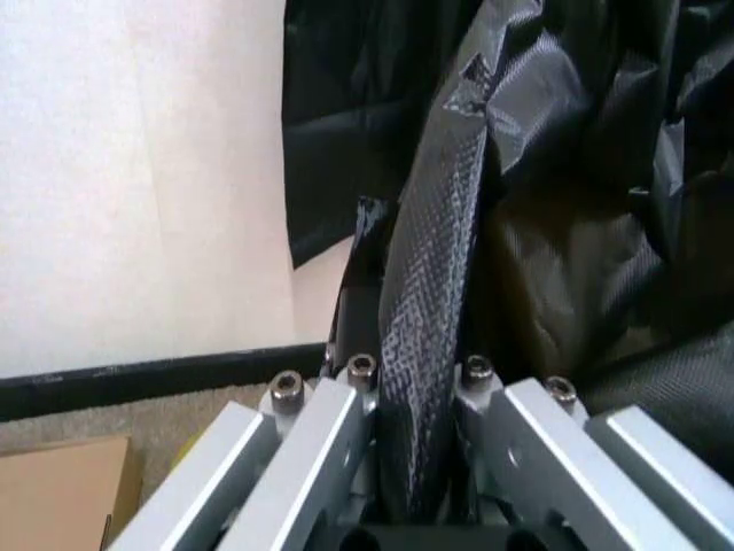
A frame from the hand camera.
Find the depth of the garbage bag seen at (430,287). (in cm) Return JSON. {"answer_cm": 9.2}
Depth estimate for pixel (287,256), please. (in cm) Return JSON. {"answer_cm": 46.6}
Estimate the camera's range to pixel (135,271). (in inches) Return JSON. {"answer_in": 16.6}
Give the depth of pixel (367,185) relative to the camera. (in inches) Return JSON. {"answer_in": 15.9}
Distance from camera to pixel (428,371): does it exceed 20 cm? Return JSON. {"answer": false}
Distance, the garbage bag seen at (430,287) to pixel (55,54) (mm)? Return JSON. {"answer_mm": 382}
